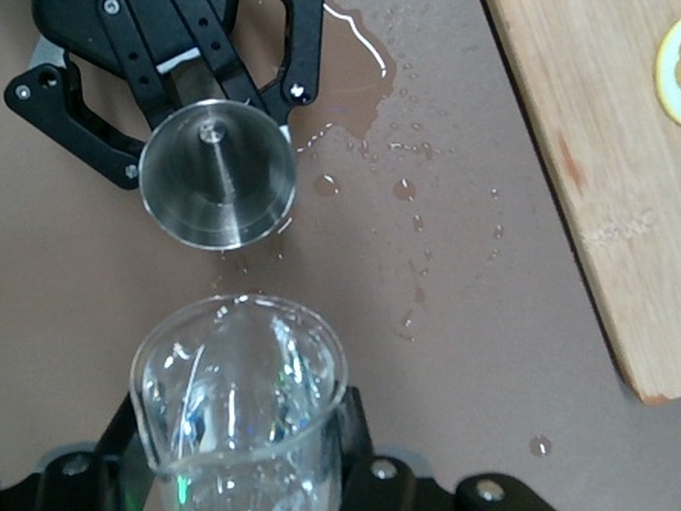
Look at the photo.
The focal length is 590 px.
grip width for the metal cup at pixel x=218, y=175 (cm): 4
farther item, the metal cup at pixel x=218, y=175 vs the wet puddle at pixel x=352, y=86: wet puddle
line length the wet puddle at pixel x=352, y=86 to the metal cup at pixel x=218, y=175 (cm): 15
